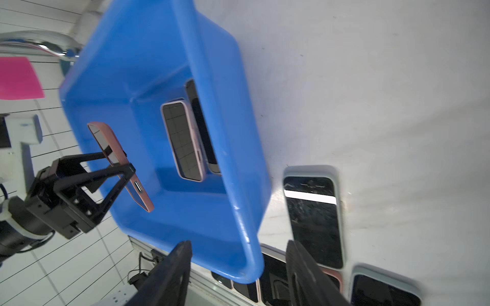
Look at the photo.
Input: Am I, at my fingertips, closer than 55 centimeters to the phone seen at (115, 147)? Return a boolean.
Output: true
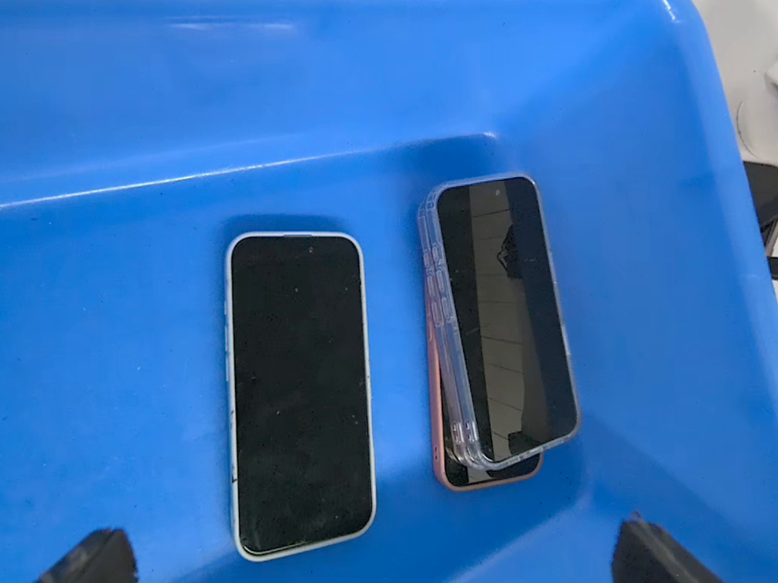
Input: Am I, at my fingertips, closer than 40 centimeters to the single phone? Return a boolean.
Output: true
